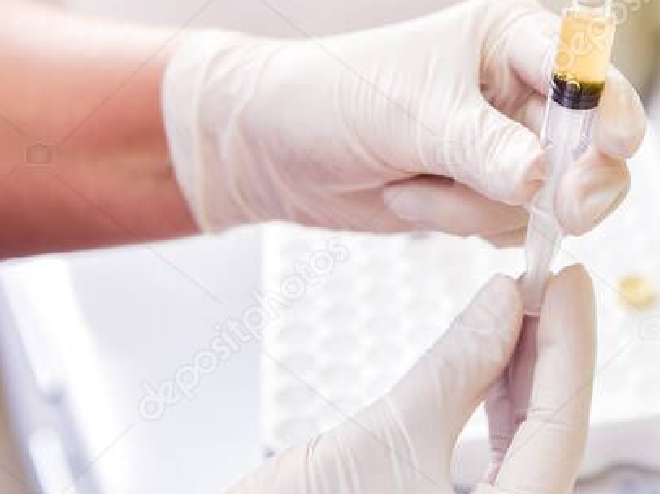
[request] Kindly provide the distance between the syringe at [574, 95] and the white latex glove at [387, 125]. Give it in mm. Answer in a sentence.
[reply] The white latex glove at [387, 125] lies at a distance from the syringe at [574, 95] of about 70 mm.
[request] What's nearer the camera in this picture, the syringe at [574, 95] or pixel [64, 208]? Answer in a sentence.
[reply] Of the syringe at [574, 95] and pixel [64, 208], the camera is closer to the syringe at [574, 95].
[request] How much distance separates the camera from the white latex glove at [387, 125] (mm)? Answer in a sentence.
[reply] Measured from the camera, the white latex glove at [387, 125] is 484 mm away.
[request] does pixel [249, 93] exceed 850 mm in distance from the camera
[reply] No.
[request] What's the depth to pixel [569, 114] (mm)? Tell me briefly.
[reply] Pixel [569, 114] appears at a camera distance of 444 mm.
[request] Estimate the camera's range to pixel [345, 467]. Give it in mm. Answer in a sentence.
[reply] The estimated depth of pixel [345, 467] from the camera is 433 mm.
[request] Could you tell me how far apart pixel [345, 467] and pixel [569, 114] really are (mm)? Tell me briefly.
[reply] The estimated distance from pixel [569, 114] to pixel [345, 467] is 105 mm.
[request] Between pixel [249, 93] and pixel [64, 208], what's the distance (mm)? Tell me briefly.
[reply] The distance from pixel [249, 93] to pixel [64, 208] is 76 mm.
